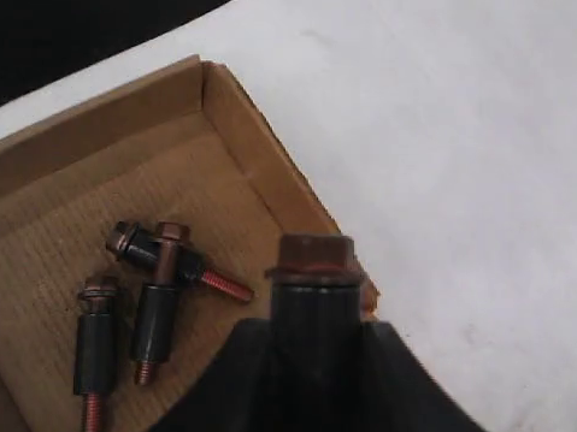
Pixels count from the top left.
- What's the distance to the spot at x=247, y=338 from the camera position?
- Roughly 10.5 cm
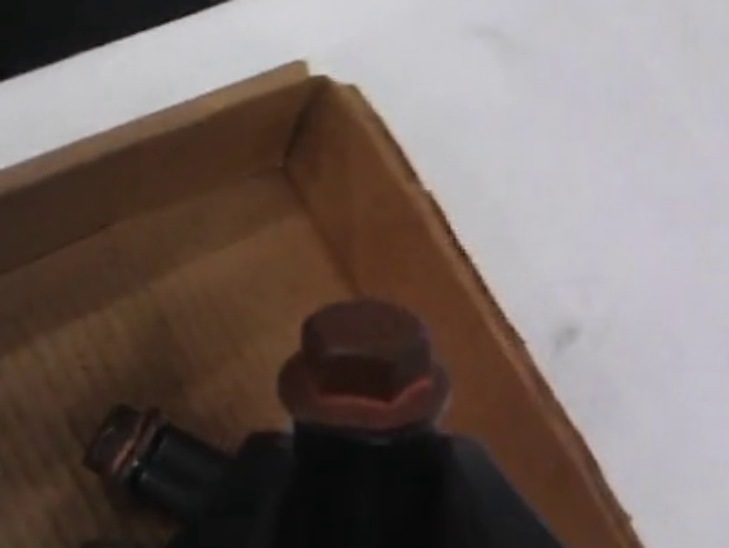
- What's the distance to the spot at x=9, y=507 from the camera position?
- Roughly 19.3 cm
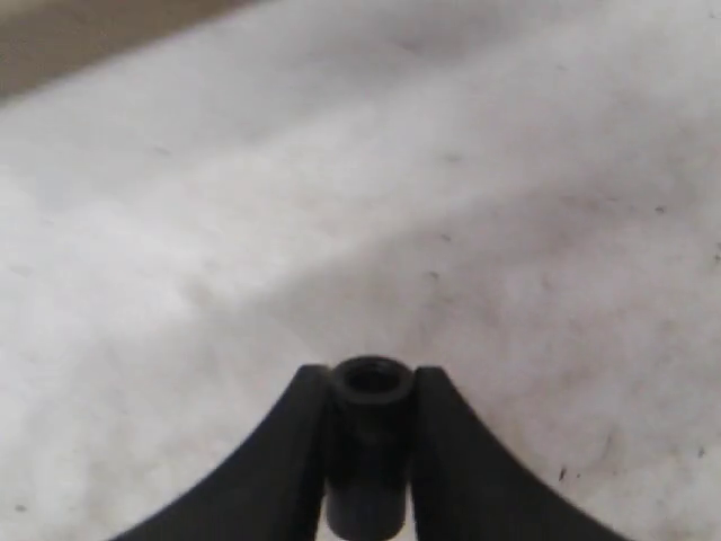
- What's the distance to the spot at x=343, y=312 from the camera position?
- Roughly 15.0 cm
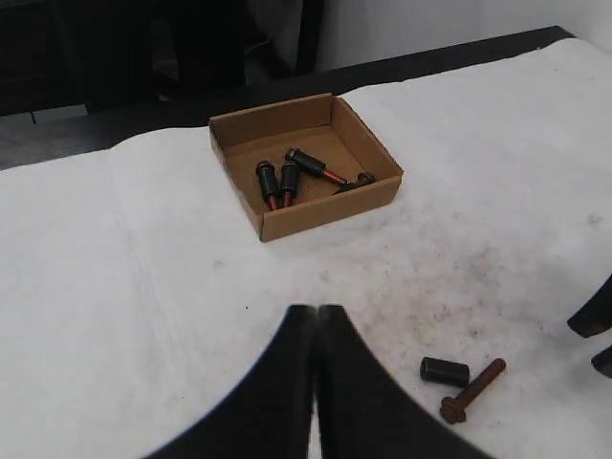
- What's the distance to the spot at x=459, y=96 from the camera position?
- Roughly 66.1 cm
